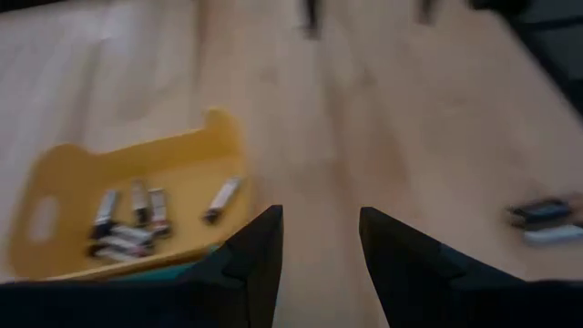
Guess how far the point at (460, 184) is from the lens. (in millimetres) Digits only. 225
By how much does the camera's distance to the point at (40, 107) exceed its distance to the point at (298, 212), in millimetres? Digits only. 97
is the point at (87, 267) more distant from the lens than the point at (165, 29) no
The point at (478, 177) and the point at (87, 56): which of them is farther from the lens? point at (87, 56)
